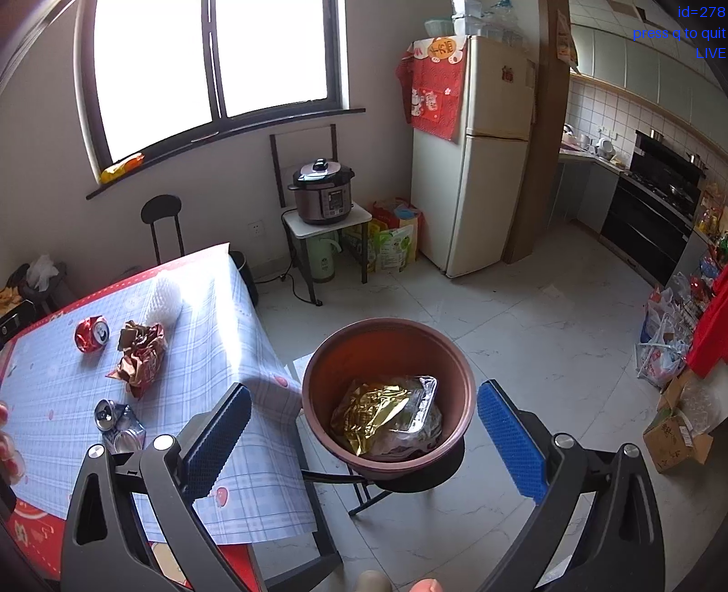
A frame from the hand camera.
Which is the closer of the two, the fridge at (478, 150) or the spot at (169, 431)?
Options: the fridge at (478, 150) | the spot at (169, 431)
the spot at (169, 431)
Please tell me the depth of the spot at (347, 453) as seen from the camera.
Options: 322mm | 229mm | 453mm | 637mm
322mm
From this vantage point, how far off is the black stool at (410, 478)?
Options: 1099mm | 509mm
509mm
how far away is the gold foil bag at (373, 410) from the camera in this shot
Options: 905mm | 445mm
445mm
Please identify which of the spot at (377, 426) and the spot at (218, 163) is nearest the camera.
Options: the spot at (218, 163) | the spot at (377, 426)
the spot at (377, 426)
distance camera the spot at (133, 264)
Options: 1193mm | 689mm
1193mm
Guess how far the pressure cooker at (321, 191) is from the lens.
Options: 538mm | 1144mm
1144mm
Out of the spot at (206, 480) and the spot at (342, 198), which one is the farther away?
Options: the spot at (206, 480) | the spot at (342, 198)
the spot at (342, 198)
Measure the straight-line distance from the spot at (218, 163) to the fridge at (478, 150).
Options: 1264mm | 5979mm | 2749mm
1264mm
